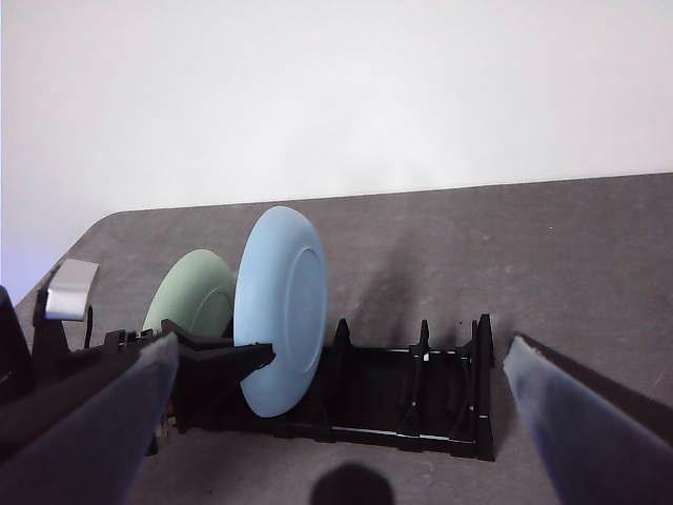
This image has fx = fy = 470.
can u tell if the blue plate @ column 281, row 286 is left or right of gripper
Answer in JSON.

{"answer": "left"}

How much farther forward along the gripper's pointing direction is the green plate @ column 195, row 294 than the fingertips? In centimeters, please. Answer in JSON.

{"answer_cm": 32.1}

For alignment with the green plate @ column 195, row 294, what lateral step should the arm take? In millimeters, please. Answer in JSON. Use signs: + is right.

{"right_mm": -153}

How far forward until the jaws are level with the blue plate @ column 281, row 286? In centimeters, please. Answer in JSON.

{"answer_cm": 26.4}

